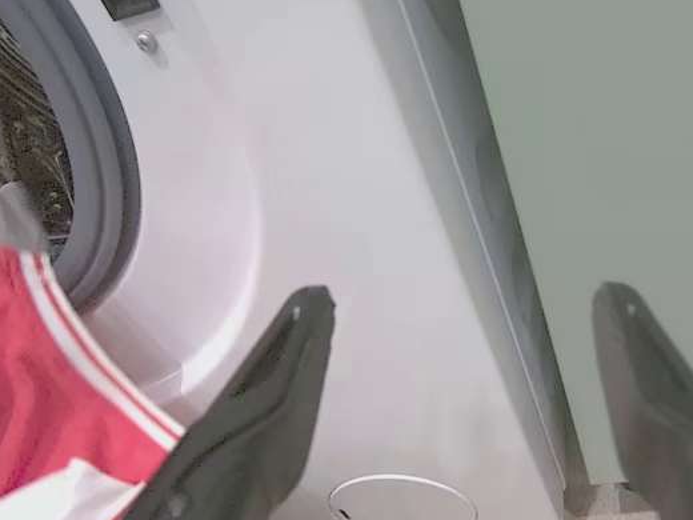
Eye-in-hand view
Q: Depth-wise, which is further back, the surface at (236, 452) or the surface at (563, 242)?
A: surface at (563, 242)
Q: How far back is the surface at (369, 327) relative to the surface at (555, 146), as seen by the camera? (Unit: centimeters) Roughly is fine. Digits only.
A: 8
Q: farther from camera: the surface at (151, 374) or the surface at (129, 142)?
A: surface at (151, 374)
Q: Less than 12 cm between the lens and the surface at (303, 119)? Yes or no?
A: No
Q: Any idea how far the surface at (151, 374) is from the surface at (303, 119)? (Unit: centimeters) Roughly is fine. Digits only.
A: 26
